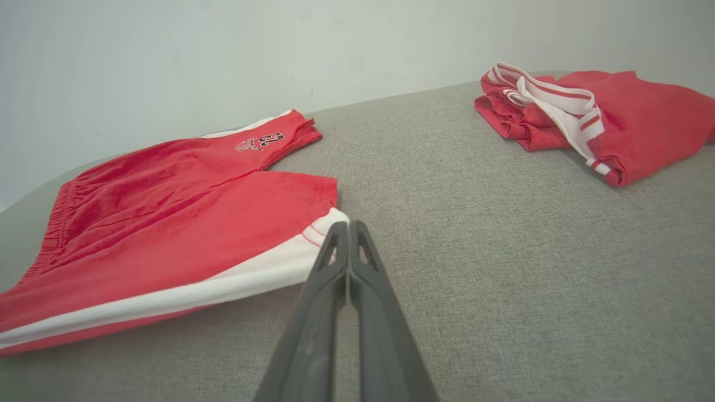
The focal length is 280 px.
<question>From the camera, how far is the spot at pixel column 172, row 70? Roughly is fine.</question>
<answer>602 mm</answer>
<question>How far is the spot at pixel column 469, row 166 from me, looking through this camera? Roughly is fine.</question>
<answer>239 mm</answer>
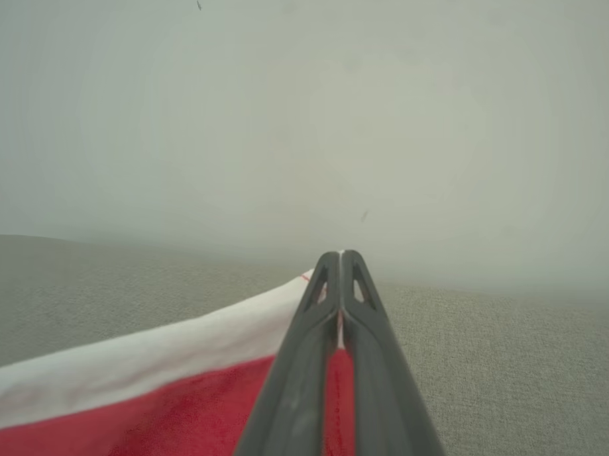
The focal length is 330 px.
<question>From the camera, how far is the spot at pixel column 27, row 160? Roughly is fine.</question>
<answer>616 mm</answer>
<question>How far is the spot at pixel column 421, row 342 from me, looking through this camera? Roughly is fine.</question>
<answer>217 mm</answer>
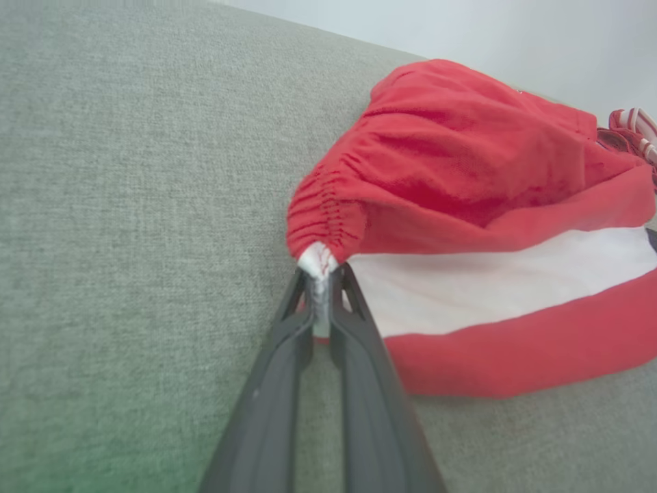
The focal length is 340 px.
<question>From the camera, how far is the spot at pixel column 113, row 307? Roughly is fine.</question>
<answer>94 mm</answer>
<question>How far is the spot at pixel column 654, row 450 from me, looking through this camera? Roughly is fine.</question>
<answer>149 mm</answer>
